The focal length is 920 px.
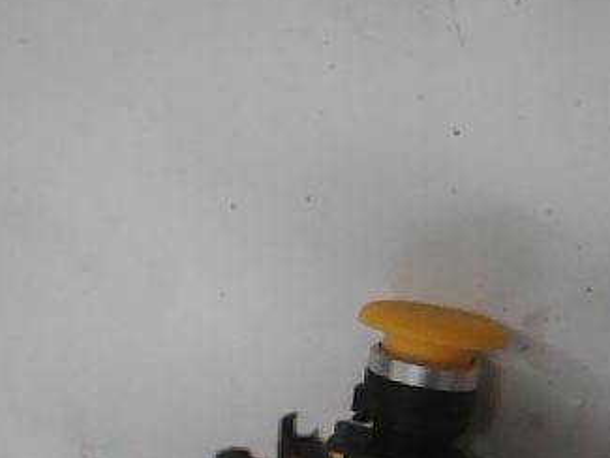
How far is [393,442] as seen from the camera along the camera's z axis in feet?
0.770

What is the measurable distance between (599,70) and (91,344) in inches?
6.43

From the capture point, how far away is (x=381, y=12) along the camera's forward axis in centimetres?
26.4

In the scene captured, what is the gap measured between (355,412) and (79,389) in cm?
8.7

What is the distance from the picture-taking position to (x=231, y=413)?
0.878 feet

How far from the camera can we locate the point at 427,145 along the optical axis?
0.860 feet

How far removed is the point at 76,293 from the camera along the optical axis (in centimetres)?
27.5

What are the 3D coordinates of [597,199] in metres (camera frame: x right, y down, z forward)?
(0.079, -0.008, 0.255)

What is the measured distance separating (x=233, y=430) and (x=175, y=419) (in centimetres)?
1.8

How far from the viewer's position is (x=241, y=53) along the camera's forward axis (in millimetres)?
270

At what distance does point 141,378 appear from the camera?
0.271 meters

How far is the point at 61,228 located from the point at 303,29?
0.304 ft

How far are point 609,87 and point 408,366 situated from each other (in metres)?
0.094

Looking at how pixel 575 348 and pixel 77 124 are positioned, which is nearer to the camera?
pixel 575 348

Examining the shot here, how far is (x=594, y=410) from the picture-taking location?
25.4 cm

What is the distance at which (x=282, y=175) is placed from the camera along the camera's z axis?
0.267 meters

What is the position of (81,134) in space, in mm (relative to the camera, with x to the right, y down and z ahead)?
(-67, -28, 276)

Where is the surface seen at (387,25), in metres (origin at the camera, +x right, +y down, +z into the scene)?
(0.023, -0.057, 0.264)

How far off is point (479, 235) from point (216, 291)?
77 millimetres
